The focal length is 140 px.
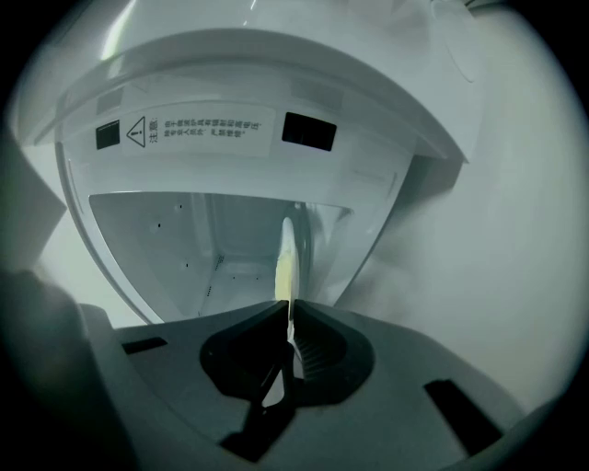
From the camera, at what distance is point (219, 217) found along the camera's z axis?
0.31 meters

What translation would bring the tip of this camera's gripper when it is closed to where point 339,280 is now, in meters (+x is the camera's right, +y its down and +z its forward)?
(0.045, -0.014, 0.000)

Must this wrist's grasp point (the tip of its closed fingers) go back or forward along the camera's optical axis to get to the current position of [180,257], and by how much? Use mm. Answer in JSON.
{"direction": "forward", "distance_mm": 93}

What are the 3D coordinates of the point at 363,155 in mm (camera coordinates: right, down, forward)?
(34, -37, 57)

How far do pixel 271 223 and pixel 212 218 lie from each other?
0.14 m

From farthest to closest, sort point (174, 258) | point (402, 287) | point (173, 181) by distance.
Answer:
point (174, 258)
point (402, 287)
point (173, 181)

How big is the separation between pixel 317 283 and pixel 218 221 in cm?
29.2

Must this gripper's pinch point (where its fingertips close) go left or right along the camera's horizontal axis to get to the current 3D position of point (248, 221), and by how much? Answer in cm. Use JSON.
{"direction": "left", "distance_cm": 10.1}

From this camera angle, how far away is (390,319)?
8.1 cm

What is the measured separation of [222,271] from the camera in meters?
0.34

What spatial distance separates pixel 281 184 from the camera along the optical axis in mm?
61

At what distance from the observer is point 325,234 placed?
0.325 feet

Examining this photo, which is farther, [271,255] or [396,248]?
[271,255]

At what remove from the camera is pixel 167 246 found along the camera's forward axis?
165 millimetres

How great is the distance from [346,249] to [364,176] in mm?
48

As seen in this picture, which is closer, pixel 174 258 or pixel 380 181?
pixel 380 181

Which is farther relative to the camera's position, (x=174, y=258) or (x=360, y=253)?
(x=174, y=258)

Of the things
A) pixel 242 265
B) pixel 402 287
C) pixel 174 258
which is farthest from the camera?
pixel 242 265

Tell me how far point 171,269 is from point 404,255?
0.912 feet

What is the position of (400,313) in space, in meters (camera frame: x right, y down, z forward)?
(0.074, 0.056, 0.074)

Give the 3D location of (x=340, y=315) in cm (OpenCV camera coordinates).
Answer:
(2.9, 5.0, 7.5)

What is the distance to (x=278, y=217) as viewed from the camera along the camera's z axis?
0.33 m

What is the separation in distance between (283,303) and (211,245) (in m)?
0.30

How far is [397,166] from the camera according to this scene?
0.06 metres

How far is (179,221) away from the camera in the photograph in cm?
19.1

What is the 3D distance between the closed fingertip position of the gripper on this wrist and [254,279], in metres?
0.28
